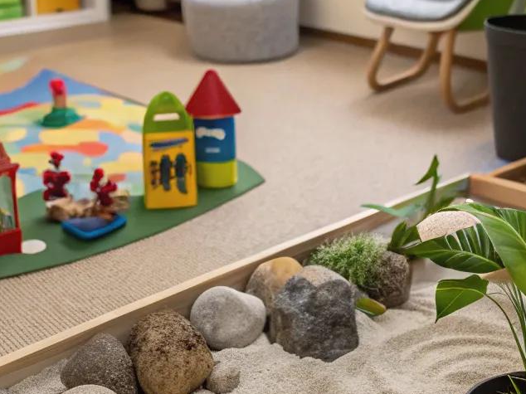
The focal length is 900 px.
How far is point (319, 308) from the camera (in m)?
1.615
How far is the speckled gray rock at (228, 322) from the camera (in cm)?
164.3
